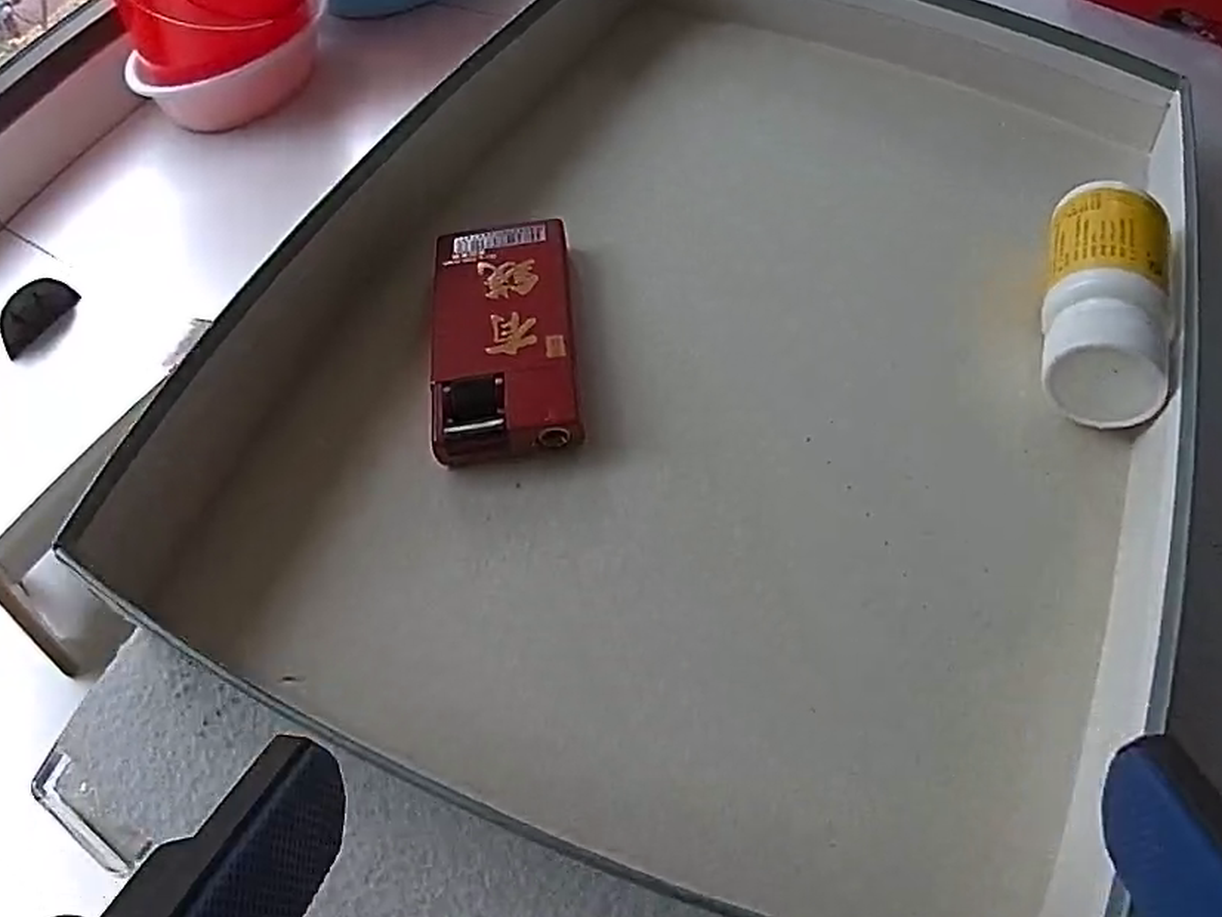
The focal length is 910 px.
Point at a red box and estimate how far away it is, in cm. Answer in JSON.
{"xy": [502, 287], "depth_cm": 21.3}
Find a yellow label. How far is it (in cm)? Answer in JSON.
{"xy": [1110, 227], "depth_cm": 21.0}
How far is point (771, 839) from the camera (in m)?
0.16
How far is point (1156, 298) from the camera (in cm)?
19.8
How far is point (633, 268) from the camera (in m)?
0.23
